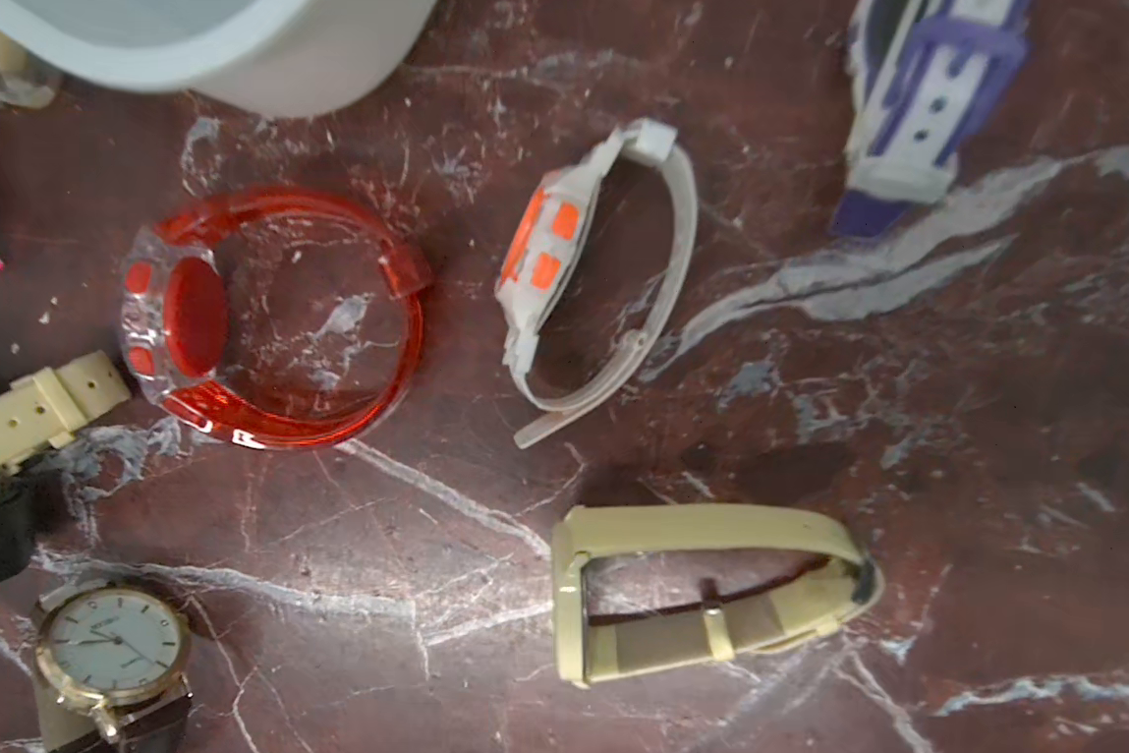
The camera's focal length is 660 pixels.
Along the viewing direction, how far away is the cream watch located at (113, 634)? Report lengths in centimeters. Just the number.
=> 19.7
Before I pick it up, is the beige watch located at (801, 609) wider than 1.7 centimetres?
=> Yes.
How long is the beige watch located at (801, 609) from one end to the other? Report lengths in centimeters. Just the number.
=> 7.7
